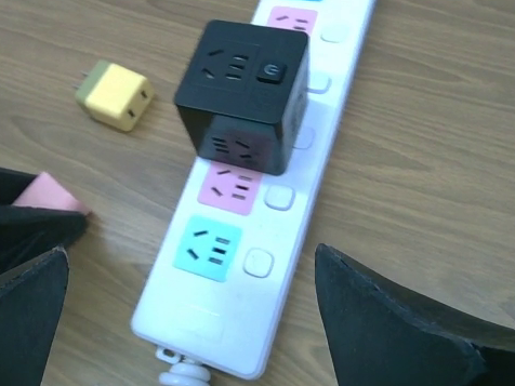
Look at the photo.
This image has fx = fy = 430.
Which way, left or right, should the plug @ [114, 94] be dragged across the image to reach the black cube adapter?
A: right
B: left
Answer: A
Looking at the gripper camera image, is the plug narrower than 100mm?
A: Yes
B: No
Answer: A
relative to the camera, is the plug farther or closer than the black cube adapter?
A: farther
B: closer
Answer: A
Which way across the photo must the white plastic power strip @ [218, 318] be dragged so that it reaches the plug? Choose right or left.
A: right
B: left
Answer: B
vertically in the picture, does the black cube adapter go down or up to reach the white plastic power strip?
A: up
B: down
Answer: B
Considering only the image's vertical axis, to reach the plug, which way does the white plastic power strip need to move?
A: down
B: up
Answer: B
